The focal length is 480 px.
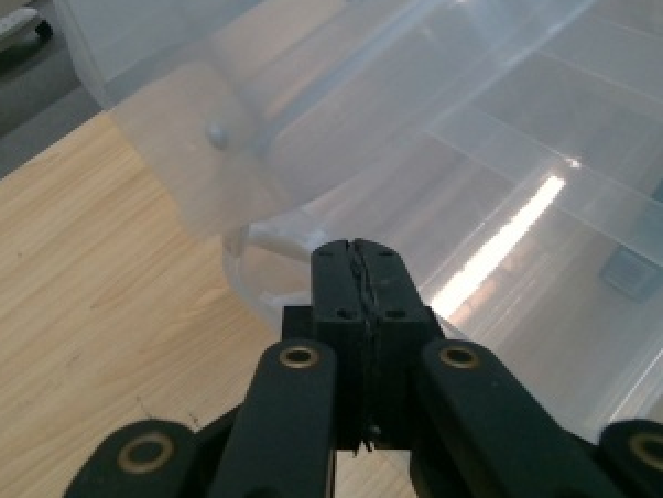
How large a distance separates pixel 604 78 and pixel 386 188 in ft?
0.649

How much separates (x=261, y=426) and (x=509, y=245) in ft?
0.951

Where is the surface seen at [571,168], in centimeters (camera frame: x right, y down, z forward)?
(16.8, -5.6, 34.6)

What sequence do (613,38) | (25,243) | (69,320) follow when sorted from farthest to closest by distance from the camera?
1. (613,38)
2. (25,243)
3. (69,320)

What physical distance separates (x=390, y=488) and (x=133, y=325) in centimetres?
19.4

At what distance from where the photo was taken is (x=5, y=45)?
1.545 m

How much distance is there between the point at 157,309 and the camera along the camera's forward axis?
0.322m

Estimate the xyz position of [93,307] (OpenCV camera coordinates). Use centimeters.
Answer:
(-16.9, 4.1, 32.9)

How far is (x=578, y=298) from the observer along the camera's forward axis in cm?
29.5

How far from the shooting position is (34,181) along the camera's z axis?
40.2cm

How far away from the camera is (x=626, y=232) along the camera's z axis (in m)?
0.314

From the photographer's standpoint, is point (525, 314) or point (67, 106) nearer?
point (525, 314)

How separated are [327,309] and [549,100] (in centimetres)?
36.5

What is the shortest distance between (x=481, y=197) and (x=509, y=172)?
3.0 cm

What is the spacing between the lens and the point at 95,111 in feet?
4.522

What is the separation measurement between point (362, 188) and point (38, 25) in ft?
5.908

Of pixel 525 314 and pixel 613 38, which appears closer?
pixel 525 314

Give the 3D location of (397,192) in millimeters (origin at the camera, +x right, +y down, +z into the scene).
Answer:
(47, -41, 352)

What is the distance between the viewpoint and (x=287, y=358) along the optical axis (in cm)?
7.5

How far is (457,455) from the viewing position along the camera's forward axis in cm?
6.1

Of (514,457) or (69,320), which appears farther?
(69,320)

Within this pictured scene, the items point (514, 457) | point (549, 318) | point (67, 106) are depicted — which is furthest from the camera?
point (67, 106)

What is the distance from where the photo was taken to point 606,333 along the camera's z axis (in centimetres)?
28.2
